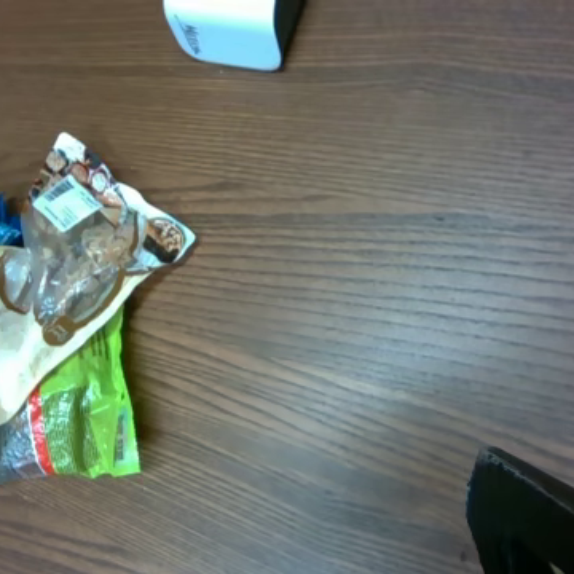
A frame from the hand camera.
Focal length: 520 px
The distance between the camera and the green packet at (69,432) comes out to 37 cm.
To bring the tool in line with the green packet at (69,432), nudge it left.
